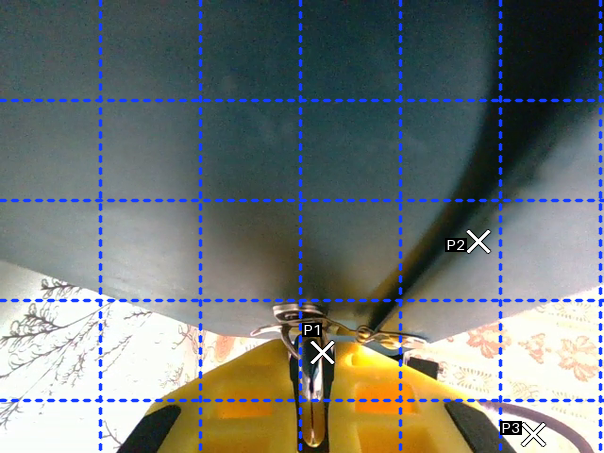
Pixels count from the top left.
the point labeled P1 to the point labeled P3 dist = 63.5 centimeters.
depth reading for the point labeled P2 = 4.9 centimeters.
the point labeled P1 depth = 7.2 centimeters.
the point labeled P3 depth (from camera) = 53.5 centimeters.
